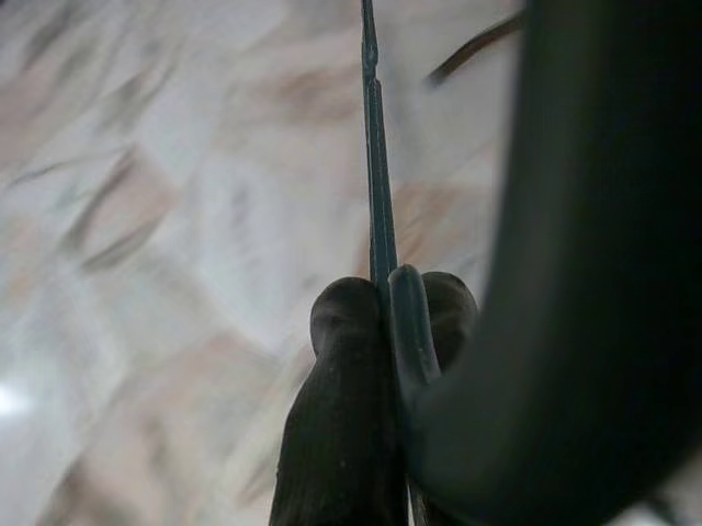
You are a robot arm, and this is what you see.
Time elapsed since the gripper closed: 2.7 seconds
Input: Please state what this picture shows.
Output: The picture shows a close view of a dark grey-blue object, apparently a hanger, between two dark gripper fingers above a pale, marble-patterned surface.
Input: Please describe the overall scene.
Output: Two dark, round-tipped fingers are positioned around a thin grey-blue object that extends towards the top of the view. A thick, dark curved form fills much of the right side. The background is a blurred, pale surface with pinkish-brown and grey marble-like markings, and a bright reflection appears at the left.
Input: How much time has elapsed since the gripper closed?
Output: 2.7 seconds
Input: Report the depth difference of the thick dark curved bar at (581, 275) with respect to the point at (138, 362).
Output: Around -30.1 inches.
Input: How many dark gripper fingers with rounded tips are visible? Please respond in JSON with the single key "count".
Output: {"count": 2}
